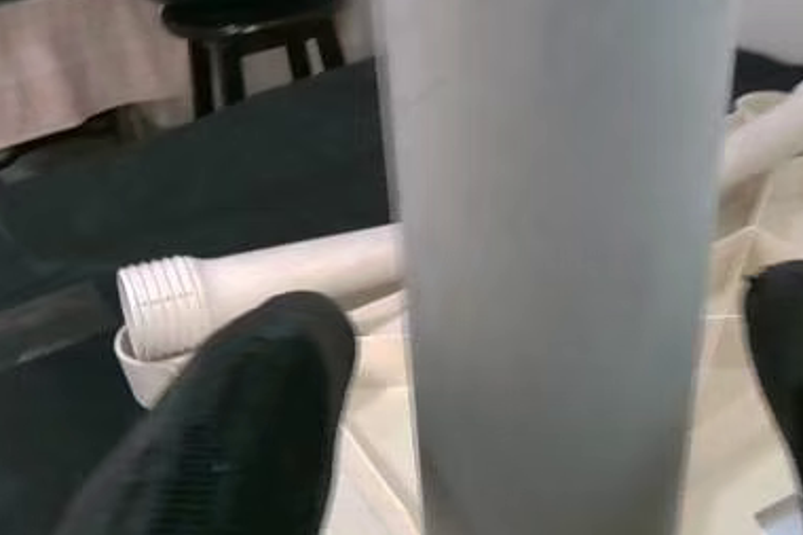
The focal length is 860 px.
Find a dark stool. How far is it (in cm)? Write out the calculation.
Position in the image: (288, 15)
Edges: (191, 59), (340, 6)
Size in the image = √((340 − 191)² + (59 − 6)²) = 158 px
Physical size ≈ 20.3 cm
Distance from the camera = focal length × physical size / size in the image = 860 × 20.3 / 158 = 110.5 cm
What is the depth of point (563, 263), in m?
0.079
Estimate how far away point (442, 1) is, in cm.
7.3
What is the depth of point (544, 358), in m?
0.082
